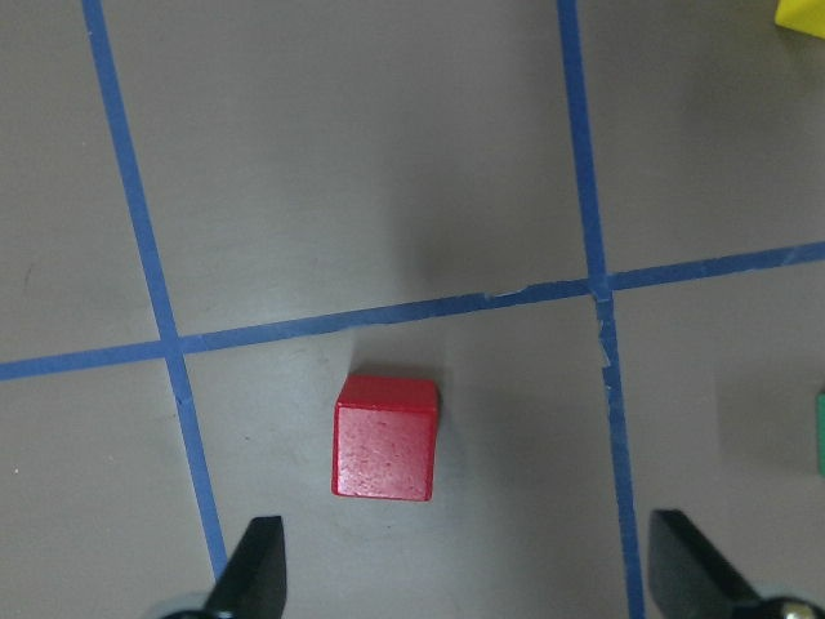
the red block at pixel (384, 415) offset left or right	left by 28 mm
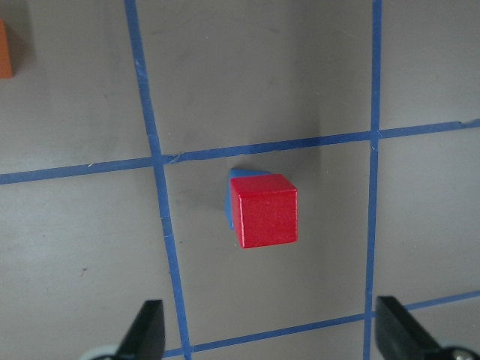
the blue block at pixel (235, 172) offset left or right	left by 18 mm
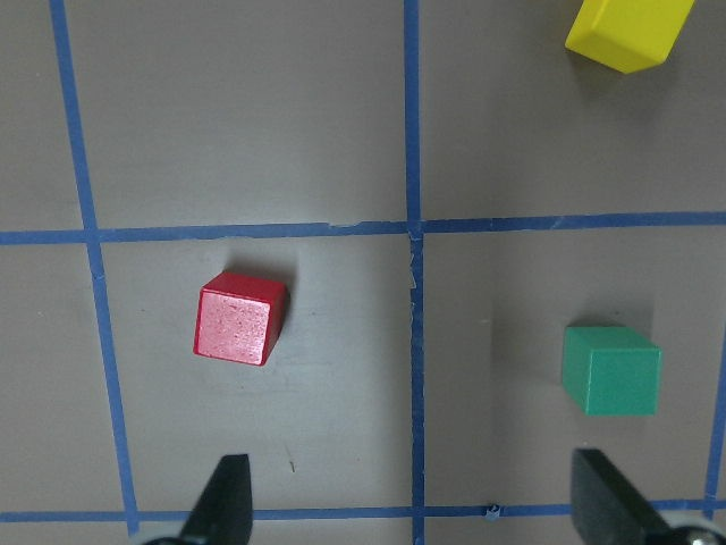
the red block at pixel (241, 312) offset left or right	left by 97 mm
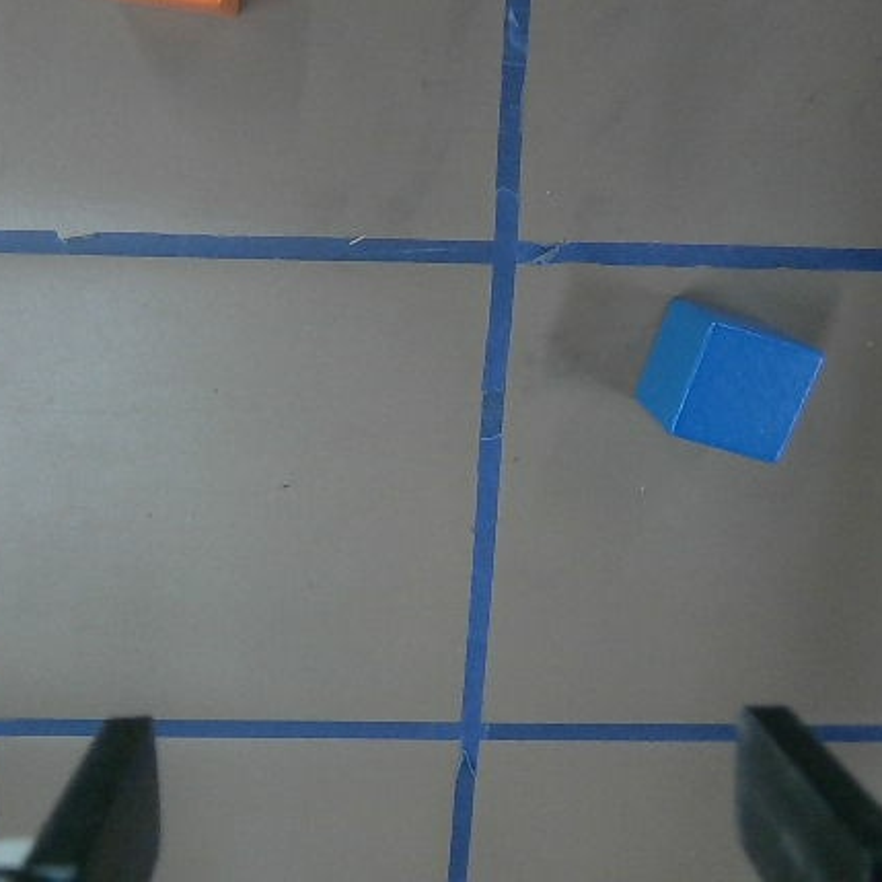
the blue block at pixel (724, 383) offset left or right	right by 126 mm
